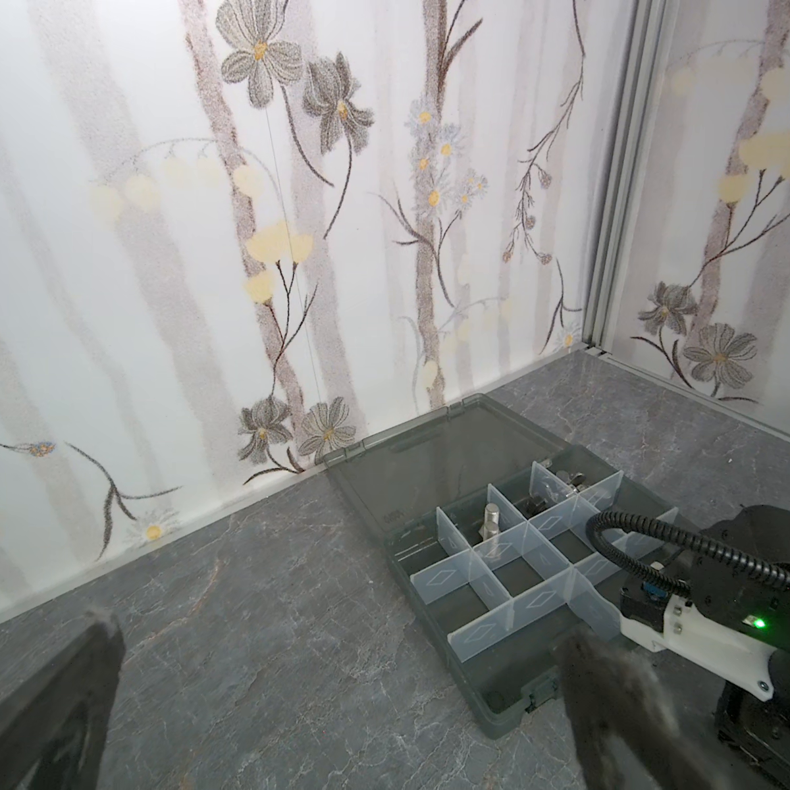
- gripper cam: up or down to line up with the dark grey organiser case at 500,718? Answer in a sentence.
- For pointing at the dark grey organiser case at 500,718, the required shift in the wrist image is down.
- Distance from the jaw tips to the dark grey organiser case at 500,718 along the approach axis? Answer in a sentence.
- Along where the gripper points, the separation between its tips and the dark grey organiser case at 500,718 is 0.140 metres.
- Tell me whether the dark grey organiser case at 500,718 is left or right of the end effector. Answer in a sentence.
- Relative to the gripper, the dark grey organiser case at 500,718 is on the right.
